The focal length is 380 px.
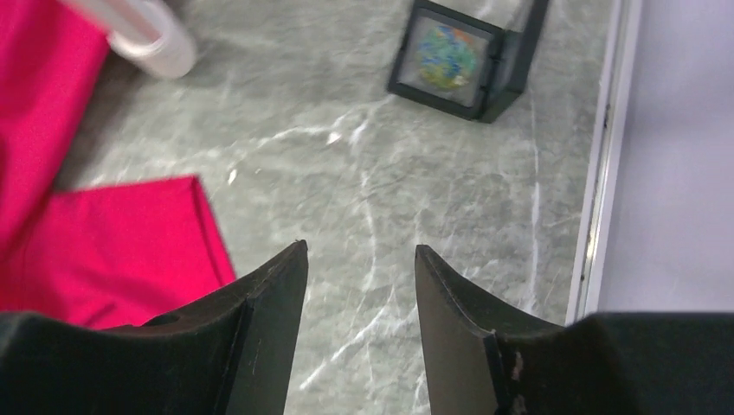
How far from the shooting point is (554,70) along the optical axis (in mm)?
285

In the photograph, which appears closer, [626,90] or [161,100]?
[161,100]

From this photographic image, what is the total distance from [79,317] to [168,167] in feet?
0.370

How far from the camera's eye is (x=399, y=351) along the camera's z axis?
0.895ft

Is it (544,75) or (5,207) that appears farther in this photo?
(544,75)

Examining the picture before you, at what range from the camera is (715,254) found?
23.6cm

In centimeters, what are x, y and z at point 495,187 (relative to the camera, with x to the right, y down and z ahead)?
(9.1, -1.4, 28.0)

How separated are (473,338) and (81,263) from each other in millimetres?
279

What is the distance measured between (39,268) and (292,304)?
225 millimetres

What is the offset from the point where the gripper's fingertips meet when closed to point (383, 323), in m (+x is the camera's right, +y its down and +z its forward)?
(0.012, 0.067, 0.122)

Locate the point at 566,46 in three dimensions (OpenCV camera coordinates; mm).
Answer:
(148, -123, 286)

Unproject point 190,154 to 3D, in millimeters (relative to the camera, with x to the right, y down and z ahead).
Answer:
(-125, -35, 256)

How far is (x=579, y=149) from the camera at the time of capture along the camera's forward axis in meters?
0.288

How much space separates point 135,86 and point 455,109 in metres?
0.221

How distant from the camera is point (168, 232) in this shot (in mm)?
252

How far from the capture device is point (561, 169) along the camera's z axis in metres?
0.286

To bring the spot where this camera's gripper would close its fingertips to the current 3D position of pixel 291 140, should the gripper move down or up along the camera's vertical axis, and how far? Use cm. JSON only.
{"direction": "up", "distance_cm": 6.5}

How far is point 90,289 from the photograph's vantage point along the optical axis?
242 millimetres

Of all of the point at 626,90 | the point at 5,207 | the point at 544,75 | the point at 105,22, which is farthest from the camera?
the point at 626,90

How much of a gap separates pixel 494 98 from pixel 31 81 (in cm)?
28.4

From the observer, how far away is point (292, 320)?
122mm

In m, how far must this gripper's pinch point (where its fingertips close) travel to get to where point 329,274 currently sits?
0.124

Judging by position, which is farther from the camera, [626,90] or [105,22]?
[626,90]

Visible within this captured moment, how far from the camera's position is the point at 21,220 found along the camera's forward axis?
0.232 metres

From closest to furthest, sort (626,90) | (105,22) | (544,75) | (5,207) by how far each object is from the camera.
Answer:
(105,22), (5,207), (544,75), (626,90)

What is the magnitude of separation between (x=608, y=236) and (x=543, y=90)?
5.53 inches

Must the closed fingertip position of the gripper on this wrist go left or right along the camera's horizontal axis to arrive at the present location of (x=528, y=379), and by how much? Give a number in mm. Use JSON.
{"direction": "right", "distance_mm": 25}
